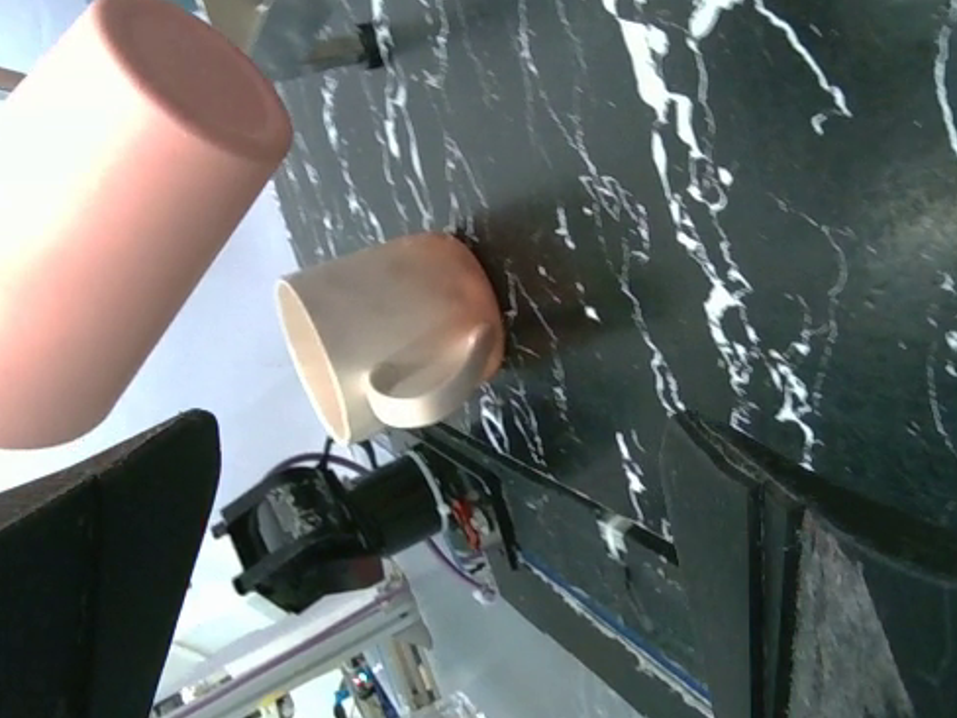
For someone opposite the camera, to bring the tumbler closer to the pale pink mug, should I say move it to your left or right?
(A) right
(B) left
(B) left
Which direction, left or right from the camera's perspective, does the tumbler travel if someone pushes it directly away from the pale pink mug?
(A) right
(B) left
(B) left
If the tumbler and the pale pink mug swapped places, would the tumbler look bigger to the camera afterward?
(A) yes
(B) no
(B) no
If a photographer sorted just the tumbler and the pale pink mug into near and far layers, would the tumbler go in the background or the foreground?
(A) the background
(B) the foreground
(B) the foreground
